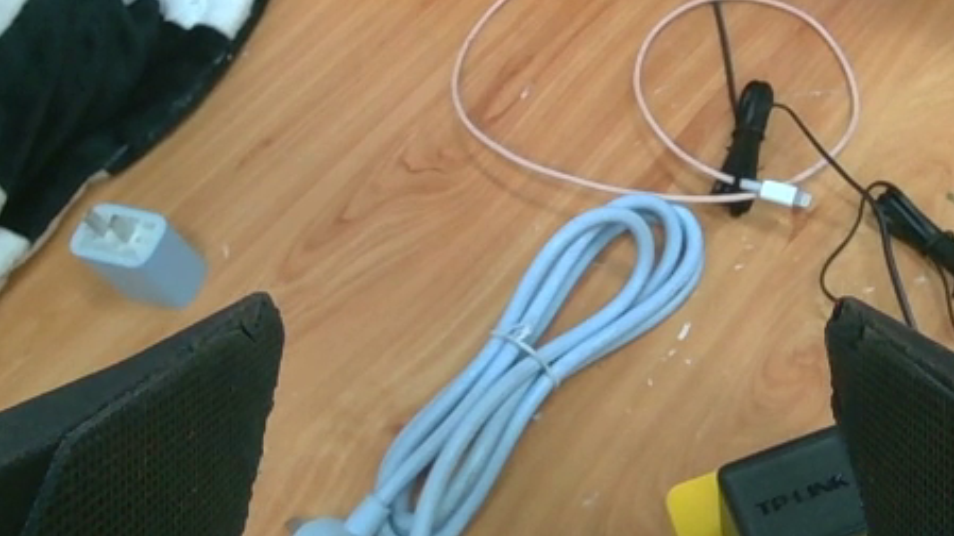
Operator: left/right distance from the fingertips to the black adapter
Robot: Right by 2.2 inches
